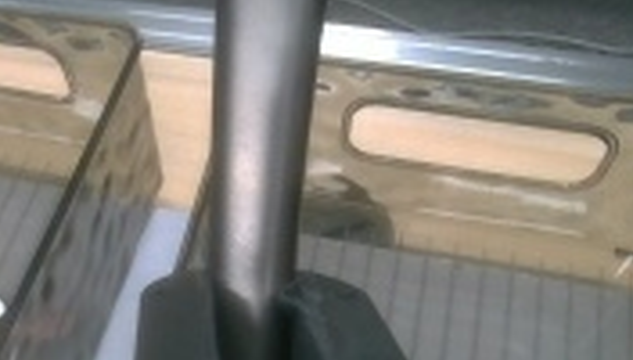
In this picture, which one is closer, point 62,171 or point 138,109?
point 138,109

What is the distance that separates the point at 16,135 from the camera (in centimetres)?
31.8

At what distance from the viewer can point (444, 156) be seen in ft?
0.931

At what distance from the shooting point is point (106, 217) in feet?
0.844

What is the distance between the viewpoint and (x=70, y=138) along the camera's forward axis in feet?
1.032

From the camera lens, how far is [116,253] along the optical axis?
0.902ft

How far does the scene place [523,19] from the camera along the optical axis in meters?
1.336

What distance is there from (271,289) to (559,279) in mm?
231

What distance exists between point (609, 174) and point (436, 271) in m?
0.065

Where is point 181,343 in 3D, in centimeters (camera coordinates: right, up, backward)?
(-1.4, -1.7, -8.0)

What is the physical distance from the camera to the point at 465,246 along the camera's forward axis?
305 millimetres

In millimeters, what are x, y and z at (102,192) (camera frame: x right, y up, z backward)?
(-70, -4, -250)

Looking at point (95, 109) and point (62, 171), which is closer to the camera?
point (95, 109)

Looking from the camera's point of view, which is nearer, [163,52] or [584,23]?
[163,52]

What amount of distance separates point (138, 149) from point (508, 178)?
0.129 meters

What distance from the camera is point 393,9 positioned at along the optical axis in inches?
52.83

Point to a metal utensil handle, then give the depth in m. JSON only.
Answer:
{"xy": [278, 66], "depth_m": 0.088}

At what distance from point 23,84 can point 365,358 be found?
0.833ft
